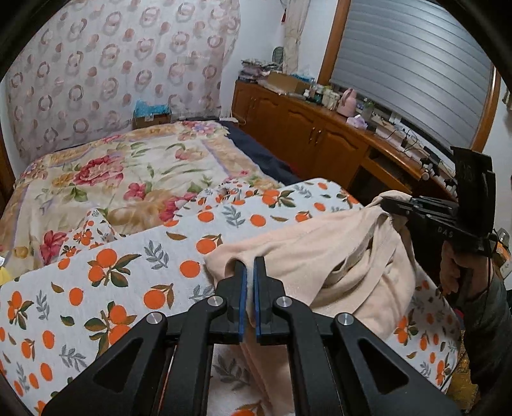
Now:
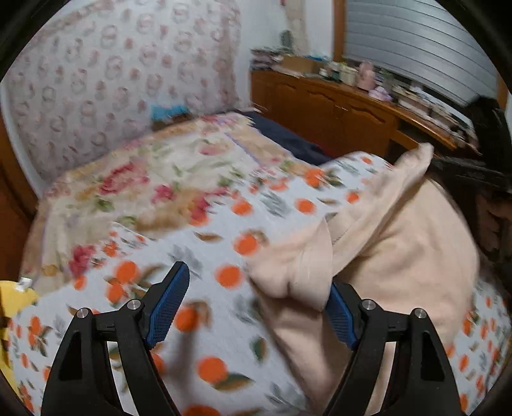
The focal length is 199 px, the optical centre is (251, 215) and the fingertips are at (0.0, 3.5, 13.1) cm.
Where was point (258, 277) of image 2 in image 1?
[211, 270]
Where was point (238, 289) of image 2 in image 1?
[197, 278]
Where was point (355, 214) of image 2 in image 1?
[299, 232]
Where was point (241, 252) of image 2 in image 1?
[200, 251]
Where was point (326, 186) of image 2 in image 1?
[280, 206]
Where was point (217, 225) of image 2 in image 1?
[183, 226]
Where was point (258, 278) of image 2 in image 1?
[211, 271]
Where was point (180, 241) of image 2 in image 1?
[152, 237]
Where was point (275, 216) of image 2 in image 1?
[231, 225]
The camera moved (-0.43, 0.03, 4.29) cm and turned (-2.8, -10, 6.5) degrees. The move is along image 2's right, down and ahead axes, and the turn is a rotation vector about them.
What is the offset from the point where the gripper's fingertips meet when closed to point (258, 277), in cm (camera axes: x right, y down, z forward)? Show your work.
In image 1: (211, 270)
Lens distortion: too large to triangulate
Depth by eye ≈ 12.0 cm
Right of the camera ≈ 0.4 cm
Down from the camera ≈ 3.9 cm
From the fingertips = (right, down, depth) - fingertips = (0.4, 3.9, 12.0) - (0.0, 3.5, 13.1) = (0.4, 0.4, -1.1) cm
Would the fingertips close on that exact spot? yes
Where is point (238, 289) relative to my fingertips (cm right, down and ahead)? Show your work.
In image 1: (197, 278)
Lens distortion: too large to triangulate
Depth by eye ≈ 13.8 cm
Right of the camera ≈ -0.9 cm
Down from the camera ≈ 5.4 cm
From the fingertips = (right, down, depth) - fingertips = (-0.9, 5.4, 13.8) - (0.0, 3.5, 13.1) = (-0.9, 1.9, 0.7) cm
Would the fingertips close on that exact spot? no
